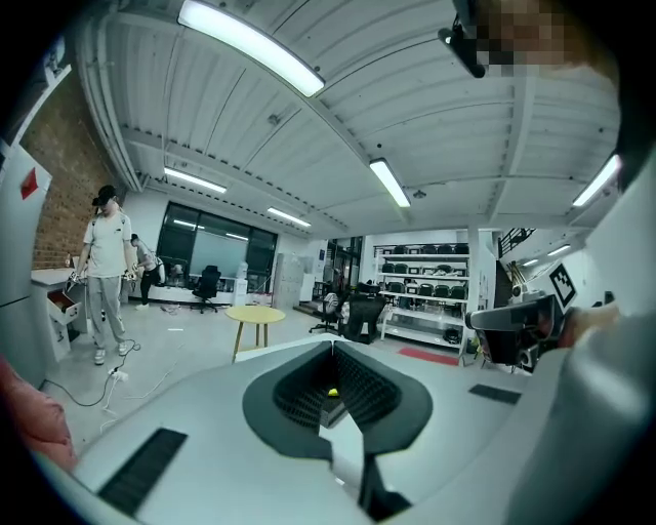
Range to pixel [434, 142], in metres?
Answer: about 1.41 meters
From where this photo was taken, how far away is the yellow round table, in metres?
Answer: about 1.37 meters
Which has the larger depth value, pixel [236, 185] or pixel [275, 338]?
Answer: pixel [236, 185]
